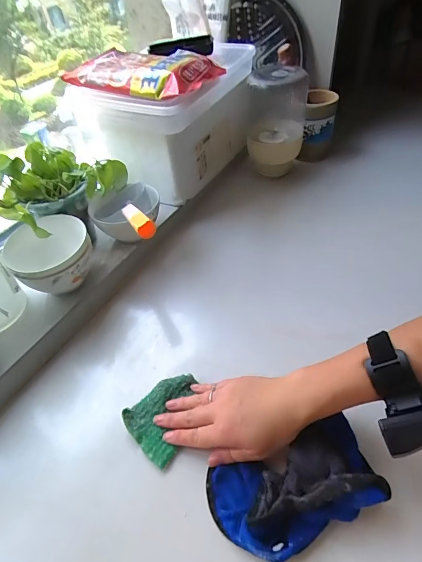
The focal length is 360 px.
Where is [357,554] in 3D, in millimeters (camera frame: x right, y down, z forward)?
(135, 253, 330)

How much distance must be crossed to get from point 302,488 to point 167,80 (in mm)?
510

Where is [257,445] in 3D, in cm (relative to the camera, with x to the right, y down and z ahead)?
(4.5, 16.0, 34.8)

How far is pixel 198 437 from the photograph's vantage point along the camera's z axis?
1.235 feet

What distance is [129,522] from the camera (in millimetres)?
363

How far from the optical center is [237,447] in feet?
1.181

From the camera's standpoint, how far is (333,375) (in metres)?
0.332

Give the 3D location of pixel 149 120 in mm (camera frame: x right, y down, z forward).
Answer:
(-87, -228, 507)

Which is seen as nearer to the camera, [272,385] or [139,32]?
[272,385]

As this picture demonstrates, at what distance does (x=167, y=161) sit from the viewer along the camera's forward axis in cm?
58.2

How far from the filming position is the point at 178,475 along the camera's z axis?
1.236 ft

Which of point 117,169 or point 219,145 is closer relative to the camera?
point 117,169

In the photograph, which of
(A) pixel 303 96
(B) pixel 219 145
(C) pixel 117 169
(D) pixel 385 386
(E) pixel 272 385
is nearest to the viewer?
(D) pixel 385 386

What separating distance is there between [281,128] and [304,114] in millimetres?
51

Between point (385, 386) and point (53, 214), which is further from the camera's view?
point (53, 214)

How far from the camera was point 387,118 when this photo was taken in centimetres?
95.9

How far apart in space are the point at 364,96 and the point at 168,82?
661 mm

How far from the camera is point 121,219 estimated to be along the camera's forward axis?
1.748 feet

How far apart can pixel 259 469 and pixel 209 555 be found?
0.088m

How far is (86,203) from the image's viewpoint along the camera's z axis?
572 mm

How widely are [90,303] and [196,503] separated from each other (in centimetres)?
31.5

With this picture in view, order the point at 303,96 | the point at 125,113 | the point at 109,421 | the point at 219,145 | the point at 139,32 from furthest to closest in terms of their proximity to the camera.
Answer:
the point at 139,32
the point at 219,145
the point at 303,96
the point at 125,113
the point at 109,421

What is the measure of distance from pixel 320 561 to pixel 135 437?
217mm
